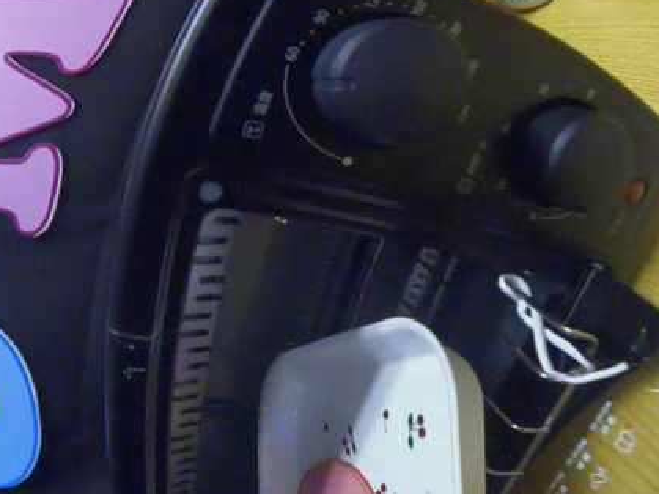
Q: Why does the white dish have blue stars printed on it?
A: The printed pattern on the dish is actually red cherries, not blue stars.
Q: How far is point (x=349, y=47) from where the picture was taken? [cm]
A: 10.7
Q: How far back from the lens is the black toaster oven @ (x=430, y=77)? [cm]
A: 11.1
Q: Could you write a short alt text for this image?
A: A white cherry-patterned dish in front of a black toaster oven with control dials, seen at a tilt.
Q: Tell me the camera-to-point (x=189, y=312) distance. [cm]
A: 12.9
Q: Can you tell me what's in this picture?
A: A tilted close-up shows a black toaster oven with two dials, a white dish with a cherry pattern holding a reddish rounded item in front of it, and pink and blue shapes along the left edge.
